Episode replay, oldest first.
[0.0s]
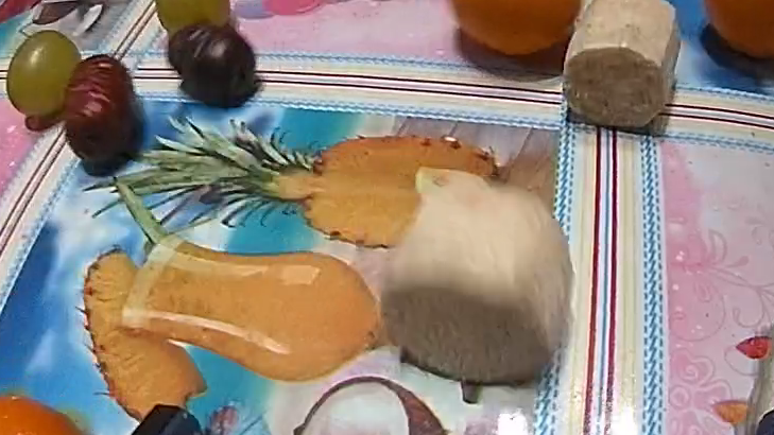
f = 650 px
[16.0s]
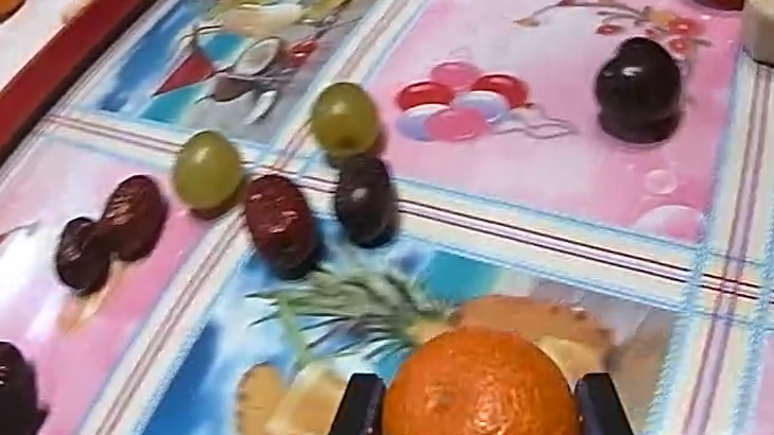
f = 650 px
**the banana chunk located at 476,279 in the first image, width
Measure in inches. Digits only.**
1.3

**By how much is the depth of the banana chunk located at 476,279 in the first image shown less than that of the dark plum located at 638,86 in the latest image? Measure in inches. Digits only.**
3.3

